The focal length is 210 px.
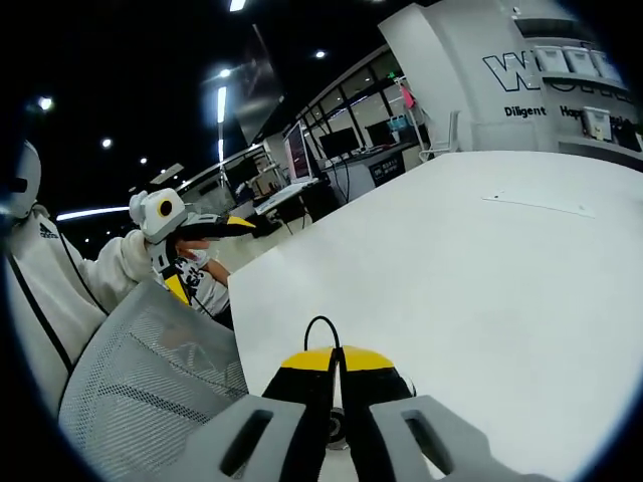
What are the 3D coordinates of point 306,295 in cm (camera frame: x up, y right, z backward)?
(-8.2, -4.0, -35.4)

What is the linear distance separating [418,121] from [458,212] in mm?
2422

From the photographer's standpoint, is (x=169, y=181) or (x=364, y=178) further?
(x=169, y=181)

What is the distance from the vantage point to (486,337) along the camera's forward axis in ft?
0.51

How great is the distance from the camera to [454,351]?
0.16 metres

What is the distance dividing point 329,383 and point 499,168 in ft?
2.54

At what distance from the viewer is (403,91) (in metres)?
1.94

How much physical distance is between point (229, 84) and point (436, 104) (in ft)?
8.72

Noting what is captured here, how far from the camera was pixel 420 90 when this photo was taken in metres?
1.86

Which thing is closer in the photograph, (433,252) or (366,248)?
(433,252)

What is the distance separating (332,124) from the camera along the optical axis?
446.0cm

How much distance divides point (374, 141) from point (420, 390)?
3635 millimetres

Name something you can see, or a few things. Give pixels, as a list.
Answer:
- held ring (322,326)

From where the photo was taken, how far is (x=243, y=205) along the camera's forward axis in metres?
3.65

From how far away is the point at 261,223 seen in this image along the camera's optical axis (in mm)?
3886

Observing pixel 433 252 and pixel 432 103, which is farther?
pixel 432 103

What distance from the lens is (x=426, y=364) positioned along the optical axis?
6.61 inches

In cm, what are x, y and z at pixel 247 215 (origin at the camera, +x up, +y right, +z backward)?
(59.6, -154.5, -373.1)
